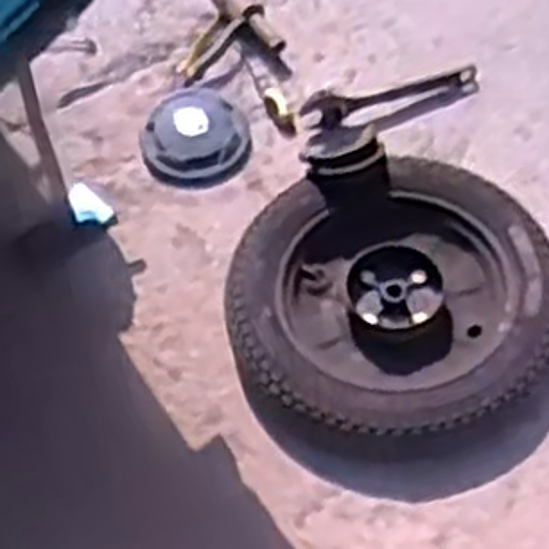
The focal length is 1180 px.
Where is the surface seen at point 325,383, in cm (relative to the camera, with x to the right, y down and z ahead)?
(6.6, 14.0, 150.7)

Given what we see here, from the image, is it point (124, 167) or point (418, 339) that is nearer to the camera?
point (418, 339)

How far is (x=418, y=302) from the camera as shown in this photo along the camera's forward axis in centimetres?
160.1

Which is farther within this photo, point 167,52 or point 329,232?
point 167,52

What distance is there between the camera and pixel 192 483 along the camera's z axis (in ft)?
4.940

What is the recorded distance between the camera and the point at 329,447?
1501 millimetres

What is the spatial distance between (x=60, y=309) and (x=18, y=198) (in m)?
0.209

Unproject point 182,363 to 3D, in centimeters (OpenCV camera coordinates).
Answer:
(-12.7, 12.2, 161.7)

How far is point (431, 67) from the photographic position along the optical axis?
190.9cm

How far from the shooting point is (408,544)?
1.443 meters

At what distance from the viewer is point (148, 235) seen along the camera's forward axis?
1.760 metres

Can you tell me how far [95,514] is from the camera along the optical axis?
150.7 cm

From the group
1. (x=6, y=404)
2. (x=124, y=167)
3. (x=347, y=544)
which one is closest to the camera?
(x=347, y=544)

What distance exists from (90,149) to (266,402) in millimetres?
555

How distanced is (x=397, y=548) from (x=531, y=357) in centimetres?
31.5

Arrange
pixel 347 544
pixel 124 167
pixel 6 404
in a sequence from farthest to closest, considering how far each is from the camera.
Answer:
pixel 124 167, pixel 6 404, pixel 347 544

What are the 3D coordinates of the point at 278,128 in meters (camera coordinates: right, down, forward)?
(0.008, -0.228, 1.879)

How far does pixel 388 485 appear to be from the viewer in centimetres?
148.4

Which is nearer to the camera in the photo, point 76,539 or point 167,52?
point 76,539

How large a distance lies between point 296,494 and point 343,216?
39.8cm

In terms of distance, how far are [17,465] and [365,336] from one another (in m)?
0.493

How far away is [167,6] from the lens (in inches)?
79.47

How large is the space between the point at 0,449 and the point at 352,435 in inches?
18.55
